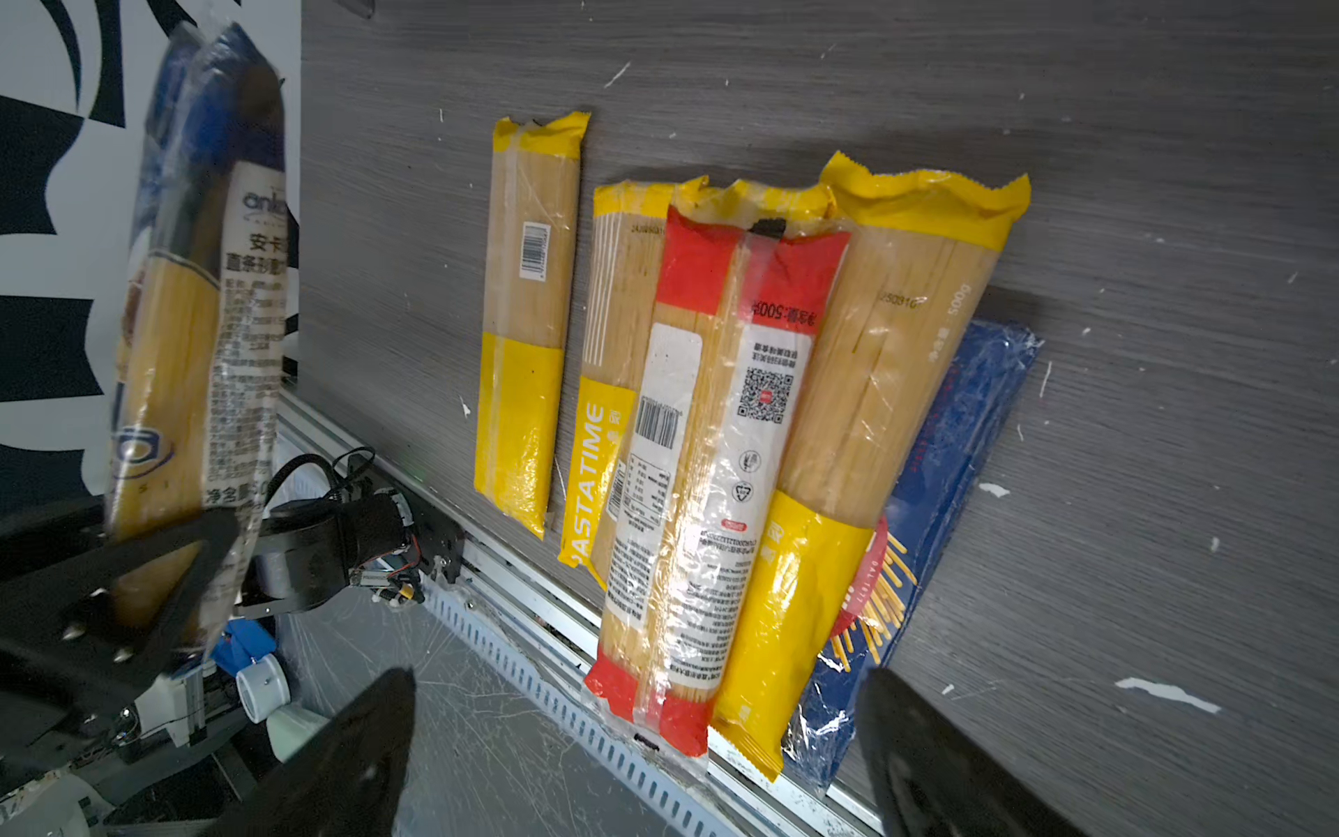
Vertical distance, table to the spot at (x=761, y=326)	0.083 m
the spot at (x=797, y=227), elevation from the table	0.064 m
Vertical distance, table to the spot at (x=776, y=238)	0.071 m
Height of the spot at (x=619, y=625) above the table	0.085 m
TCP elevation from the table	0.224 m
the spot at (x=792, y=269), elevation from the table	0.076 m
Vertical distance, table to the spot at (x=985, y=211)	0.053 m
